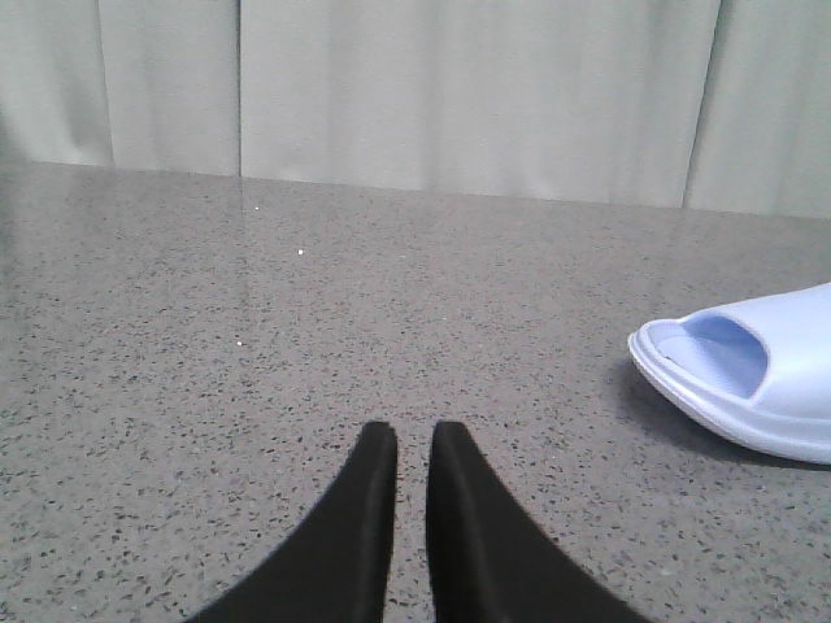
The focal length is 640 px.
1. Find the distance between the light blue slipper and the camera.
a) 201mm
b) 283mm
b
